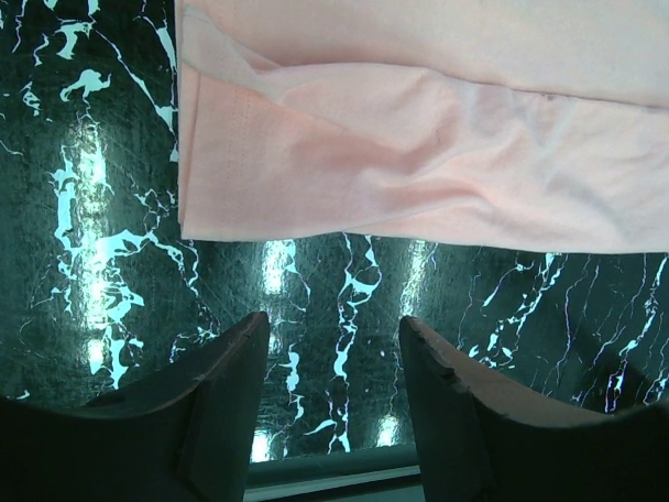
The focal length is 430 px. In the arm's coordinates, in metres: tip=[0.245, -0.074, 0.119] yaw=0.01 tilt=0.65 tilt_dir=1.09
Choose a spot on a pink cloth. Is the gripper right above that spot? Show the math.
Pink cloth: at (505, 123)
Where the gripper would land: (271, 246)
Gap right in the picture ≈ 0.134 m
Gap up in the picture ≈ 0.070 m
Picture right, in the arm's axes = (cos(yaw), sin(yaw)) = (cos(0.01), sin(0.01)) = (1.000, 0.010)
Picture up, in the arm's axes = (-sin(yaw), cos(yaw)) = (-0.010, 1.000)
Move = gap right × picture right + gap up × picture up = 0.134 × (1.000, 0.010) + 0.070 × (-0.010, 1.000) = (0.133, 0.071) m
Target = tip + move = (0.245, -0.074) + (0.133, 0.071) = (0.378, -0.003) m
Length of the move = √(0.133² + 0.071²) = 0.151 m
Lined up (within 0.02 m)? 0.151 ≥ 0.02, so no
